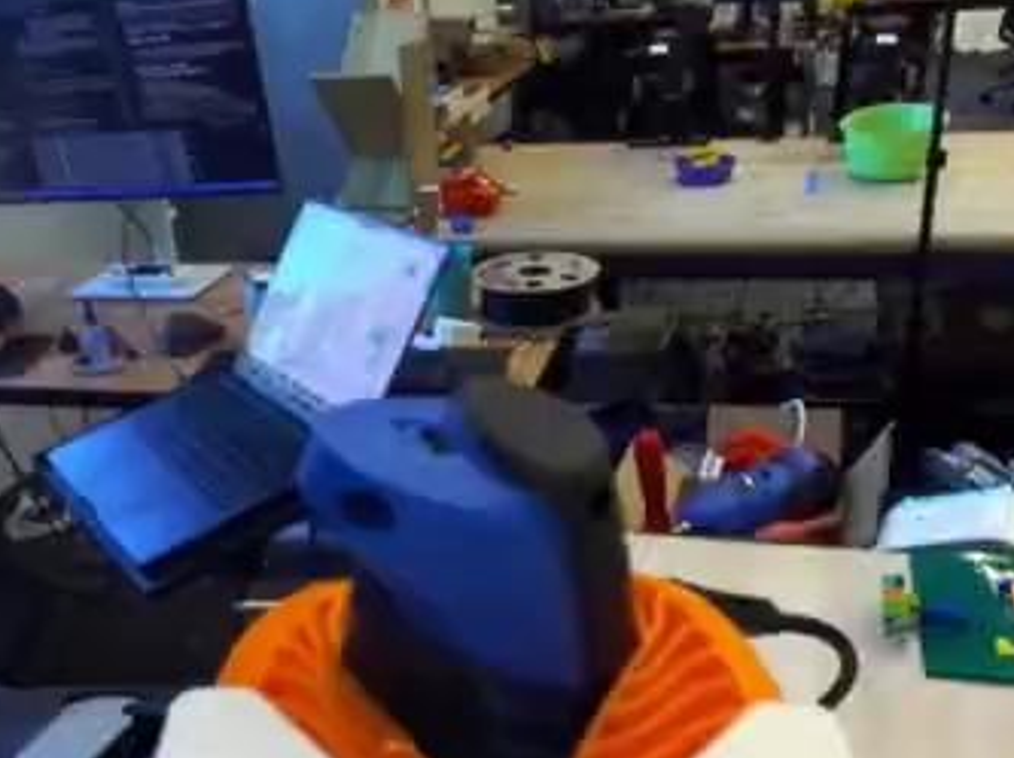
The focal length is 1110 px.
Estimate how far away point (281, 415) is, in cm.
119.4
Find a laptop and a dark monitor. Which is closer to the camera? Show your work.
Laptop: at (175, 476), depth ≈ 109.6 cm
Dark monitor: at (102, 74), depth ≈ 181.4 cm
Depths: 109.6 < 181.4
Closer to the camera: laptop
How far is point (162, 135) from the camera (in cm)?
183.6
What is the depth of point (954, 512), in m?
0.877
